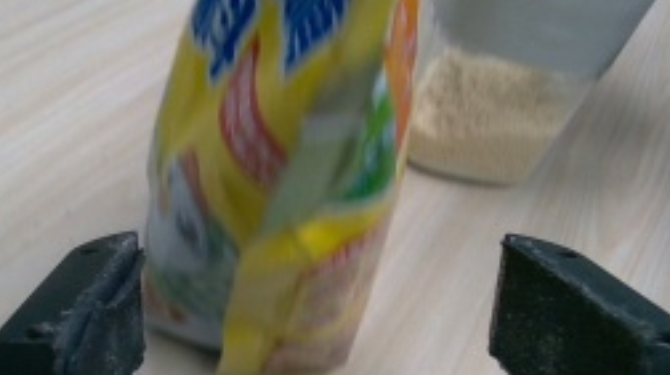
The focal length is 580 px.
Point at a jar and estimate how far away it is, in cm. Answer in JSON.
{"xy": [530, 38], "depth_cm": 21.0}
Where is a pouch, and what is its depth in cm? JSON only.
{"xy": [291, 128], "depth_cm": 12.2}
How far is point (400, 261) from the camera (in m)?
0.239
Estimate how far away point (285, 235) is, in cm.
13.8
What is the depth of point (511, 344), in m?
0.099
